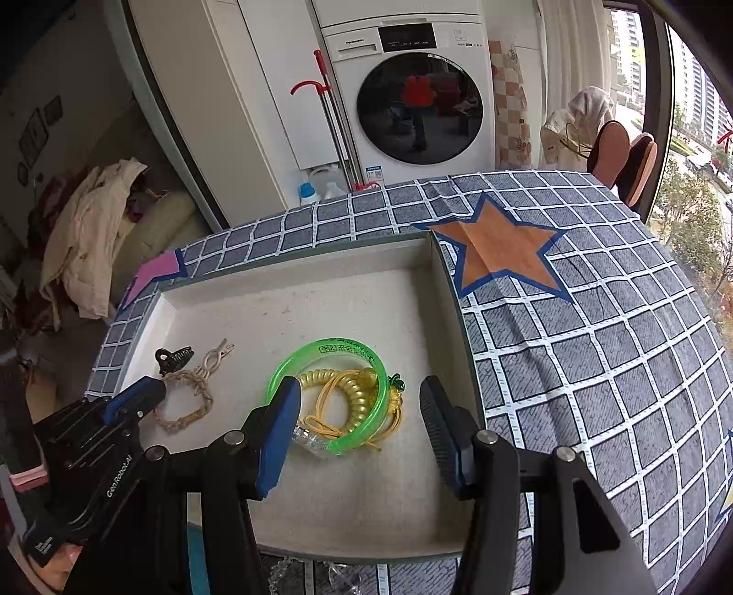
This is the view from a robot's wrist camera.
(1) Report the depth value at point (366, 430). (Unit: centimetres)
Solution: Estimated at 13.4 cm.
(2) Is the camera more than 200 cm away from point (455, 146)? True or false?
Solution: false
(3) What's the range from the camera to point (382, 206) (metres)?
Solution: 0.303 m or so.
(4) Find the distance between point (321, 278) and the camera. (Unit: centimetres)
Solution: 24.1 cm, roughly.
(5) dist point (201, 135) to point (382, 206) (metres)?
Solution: Just about 0.813 m.
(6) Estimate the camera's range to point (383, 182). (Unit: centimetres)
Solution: Its depth is about 112.2 cm.
